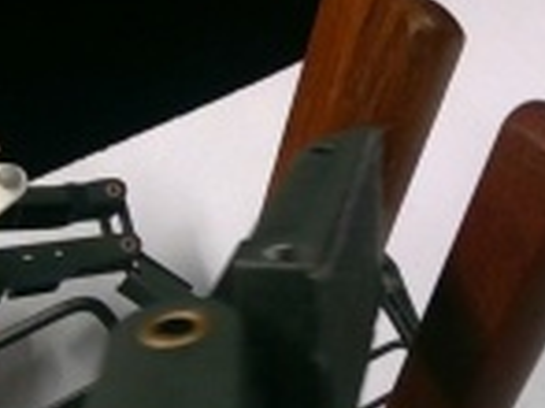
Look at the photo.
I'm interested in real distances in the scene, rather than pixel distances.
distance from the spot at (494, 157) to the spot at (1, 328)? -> The distance separating the spot at (494, 157) and the spot at (1, 328) is roughly 30.5 cm.
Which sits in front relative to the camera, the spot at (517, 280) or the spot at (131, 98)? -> Looking at the spot at (517, 280) and the spot at (131, 98), what sits nearer the lens is the spot at (517, 280).
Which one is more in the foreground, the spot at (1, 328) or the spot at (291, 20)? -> Comparing how far the spot at (1, 328) and the spot at (291, 20) are from the camera, the nearer is the spot at (1, 328).
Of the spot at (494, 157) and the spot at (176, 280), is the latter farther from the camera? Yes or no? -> yes
